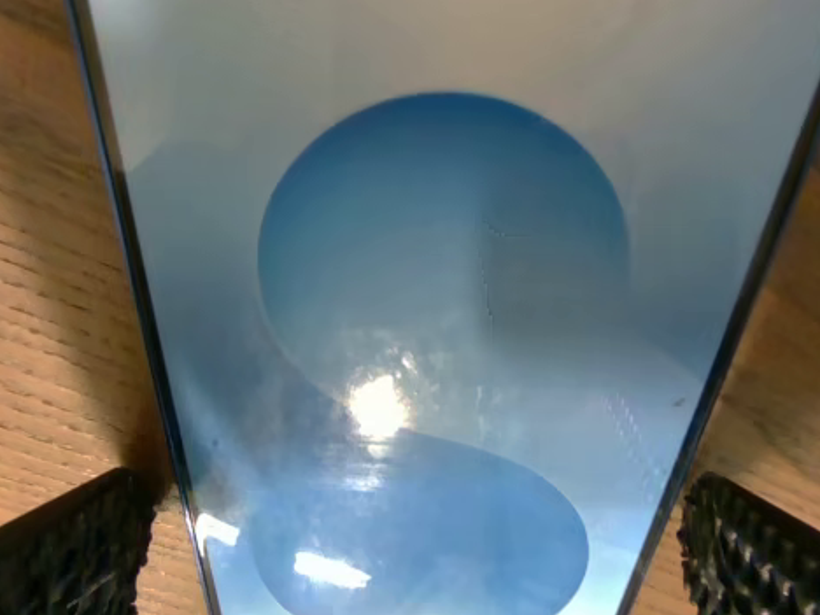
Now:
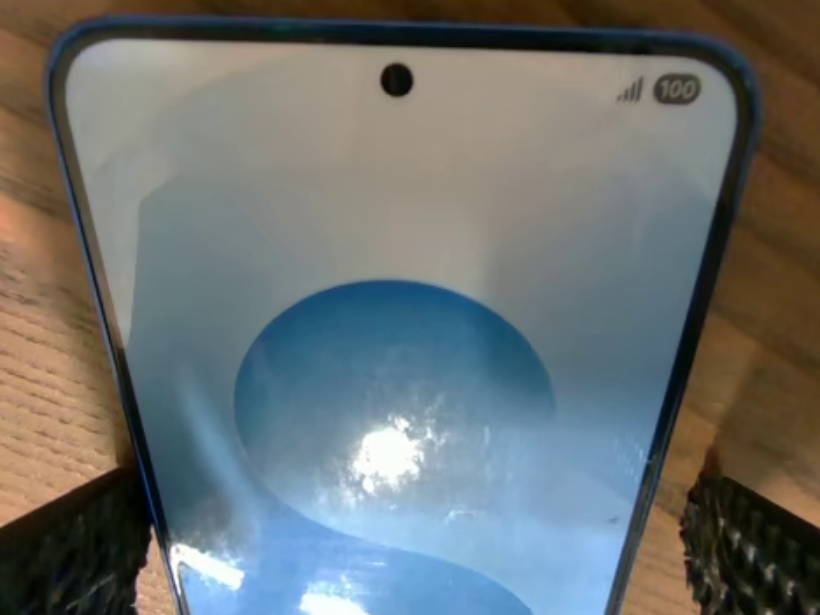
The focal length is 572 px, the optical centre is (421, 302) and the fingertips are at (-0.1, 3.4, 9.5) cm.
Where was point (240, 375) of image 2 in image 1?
[264, 225]
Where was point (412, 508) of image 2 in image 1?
[455, 386]
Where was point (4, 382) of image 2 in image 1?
out of view
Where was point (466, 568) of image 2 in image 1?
[508, 460]
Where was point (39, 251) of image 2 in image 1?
[2, 70]
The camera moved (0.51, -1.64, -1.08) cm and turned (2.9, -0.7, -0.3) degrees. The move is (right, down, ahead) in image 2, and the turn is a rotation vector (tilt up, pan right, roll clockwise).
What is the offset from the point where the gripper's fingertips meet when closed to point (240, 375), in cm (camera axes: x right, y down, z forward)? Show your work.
Match in image 1: (264, 225)
Lens distortion: small
Without the rotation = (264, 225) rotated by (-2.9, 0.7, 0.3) degrees = (273, 254)
Disparity in y = 254 − 375 = -121 px
Pixels from centre = 254 − 302 = -48 px
Depth = (focal length × move down − pixels from centre × move ahead) ÷ disparity = (572 × (-1.64) − (-48) × (-1.08)) ÷ (-121) = (-938.08 − 51.84) ÷ (-121) = -989.92 ÷ (-121) = 8.2 cm
Right of the camera = (x − centre x) × depth ÷ focal length = (240 − 421) × 8.2 ÷ 572 = -2.6 cm
Down from the camera = (y − centre y) × depth ÷ focal length = (375 − 302) × 8.2 ÷ 572 = 1.0 cm
From the fingertips = (right, down, depth) − fingertips = (-2.6, 1.0, 8.2) − (-0.1, 3.4, 9.5) = (-2.5, -2.4, -1.3) cm
Is that point where the fingertips would close? no
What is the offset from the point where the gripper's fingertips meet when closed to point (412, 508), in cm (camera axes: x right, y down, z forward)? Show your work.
Match in image 1: (455, 386)
Lens distortion: small
Without the rotation = (455, 386) rotated by (-2.9, 0.7, 0.3) degrees = (462, 416)
Disparity in y = 416 − 508 = -92 px
Pixels from centre = 416 − 302 = 114 px
Depth = (focal length × move down − pixels from centre × move ahead) ÷ disparity = (572 × (-1.64) − 114 × (-1.08)) ÷ (-92) = (-938.08 − (-123.12)) ÷ (-92) = -814.96 ÷ (-92) = 8.9 cm
Right of the camera = (x − centre x) × depth ÷ focal length = (412 − 421) × 8.9 ÷ 572 = -0.1 cm
Down from the camera = (y − centre y) × depth ÷ focal length = (508 − 302) × 8.9 ÷ 572 = 3.2 cm
From the fingertips = (right, down, depth) − fingertips = (-0.1, 3.2, 8.9) − (-0.1, 3.4, 9.5) = (0.0, -0.2, -0.6) cm
Is that point where the fingertips would close? yes
